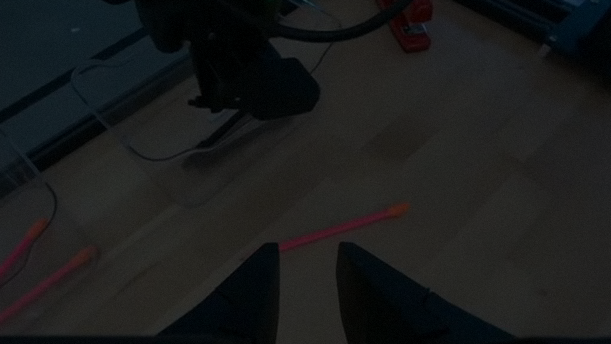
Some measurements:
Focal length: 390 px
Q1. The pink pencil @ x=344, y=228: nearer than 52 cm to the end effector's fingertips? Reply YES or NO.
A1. YES.

